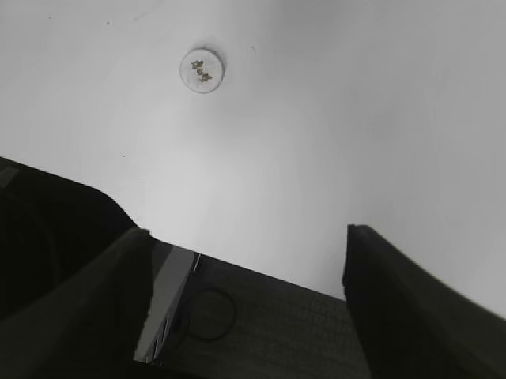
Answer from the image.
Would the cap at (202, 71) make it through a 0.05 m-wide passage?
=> Yep.
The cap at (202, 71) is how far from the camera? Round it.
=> Its depth is about 0.26 m.
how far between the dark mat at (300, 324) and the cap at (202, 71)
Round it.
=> Around 1.08 m.
